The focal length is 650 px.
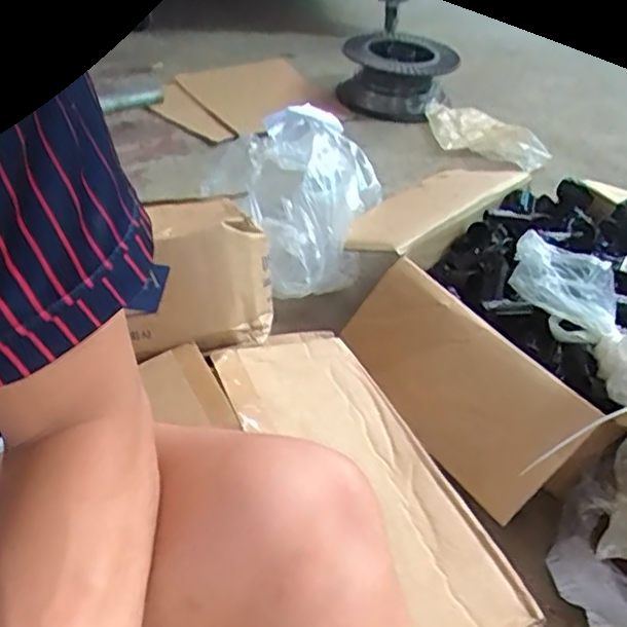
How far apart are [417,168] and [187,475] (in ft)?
3.287

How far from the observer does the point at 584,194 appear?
0.887 m

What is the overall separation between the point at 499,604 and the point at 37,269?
1.190ft

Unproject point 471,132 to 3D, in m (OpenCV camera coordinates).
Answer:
(0.344, -0.395, 1.413)

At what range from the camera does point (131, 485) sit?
319 mm

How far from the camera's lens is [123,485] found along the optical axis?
0.315 m

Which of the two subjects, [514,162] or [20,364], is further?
[514,162]

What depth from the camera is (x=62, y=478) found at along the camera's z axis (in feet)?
0.968

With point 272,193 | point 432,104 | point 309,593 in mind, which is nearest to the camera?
point 309,593

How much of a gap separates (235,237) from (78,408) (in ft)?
0.965

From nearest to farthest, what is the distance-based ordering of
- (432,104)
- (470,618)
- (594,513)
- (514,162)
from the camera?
(470,618) < (594,513) < (514,162) < (432,104)

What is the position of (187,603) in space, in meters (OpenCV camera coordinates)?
(-0.064, 0.147, 0.329)

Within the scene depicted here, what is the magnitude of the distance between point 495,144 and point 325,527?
4.157 ft

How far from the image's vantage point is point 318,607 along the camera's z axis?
317mm

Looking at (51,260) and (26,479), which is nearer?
(51,260)

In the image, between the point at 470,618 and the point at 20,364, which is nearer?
the point at 20,364

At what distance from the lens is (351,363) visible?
2.036ft

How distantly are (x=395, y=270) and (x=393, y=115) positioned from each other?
0.830m

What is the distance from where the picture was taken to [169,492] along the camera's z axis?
349 millimetres

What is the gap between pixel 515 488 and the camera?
1.787 feet

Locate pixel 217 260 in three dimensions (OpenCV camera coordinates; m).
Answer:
(-0.085, -0.047, 0.571)

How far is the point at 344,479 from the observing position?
1.175 feet

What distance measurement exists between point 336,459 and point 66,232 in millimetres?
193
